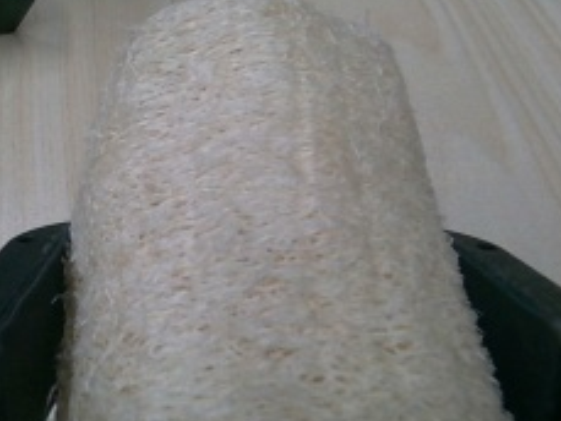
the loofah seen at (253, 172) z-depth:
6.7 centimeters
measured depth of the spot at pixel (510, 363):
7.8 centimeters
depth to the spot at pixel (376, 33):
16.5 centimeters
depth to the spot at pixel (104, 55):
15.8 centimeters
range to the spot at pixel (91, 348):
6.1 centimeters
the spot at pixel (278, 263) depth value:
6.0 centimeters
